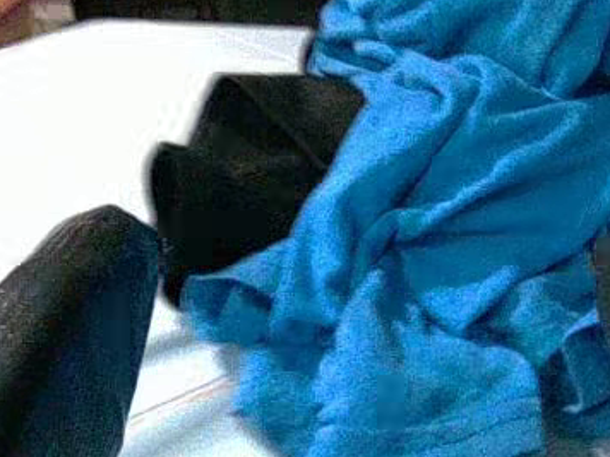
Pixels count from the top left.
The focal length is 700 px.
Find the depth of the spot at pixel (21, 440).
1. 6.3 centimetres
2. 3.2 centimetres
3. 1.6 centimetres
1
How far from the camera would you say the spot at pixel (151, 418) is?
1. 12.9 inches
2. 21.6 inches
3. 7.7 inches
3
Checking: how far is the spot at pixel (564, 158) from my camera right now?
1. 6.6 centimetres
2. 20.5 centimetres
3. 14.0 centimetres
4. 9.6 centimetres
2
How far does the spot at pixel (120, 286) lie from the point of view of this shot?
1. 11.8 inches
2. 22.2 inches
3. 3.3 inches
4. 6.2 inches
3
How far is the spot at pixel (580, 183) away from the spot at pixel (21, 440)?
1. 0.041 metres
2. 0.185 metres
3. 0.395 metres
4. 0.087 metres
2
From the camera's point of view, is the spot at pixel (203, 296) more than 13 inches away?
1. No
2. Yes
1
